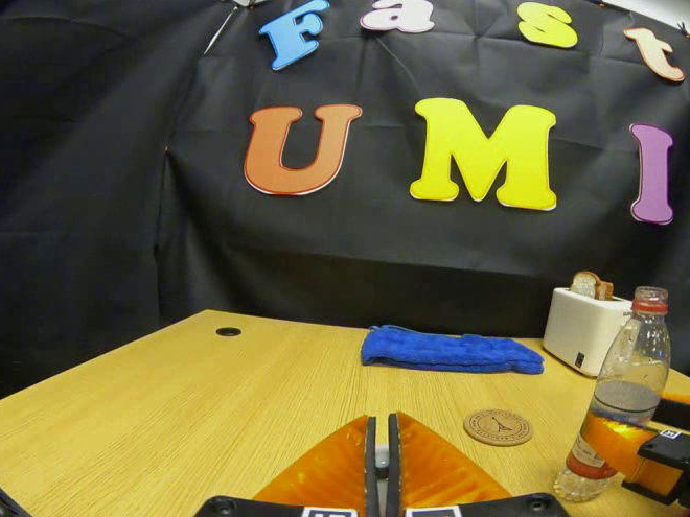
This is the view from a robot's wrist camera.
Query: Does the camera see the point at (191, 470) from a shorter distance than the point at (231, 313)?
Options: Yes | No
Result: Yes
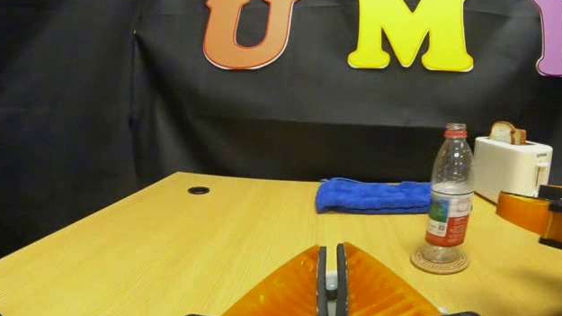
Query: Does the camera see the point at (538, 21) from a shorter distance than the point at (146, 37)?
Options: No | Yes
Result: Yes
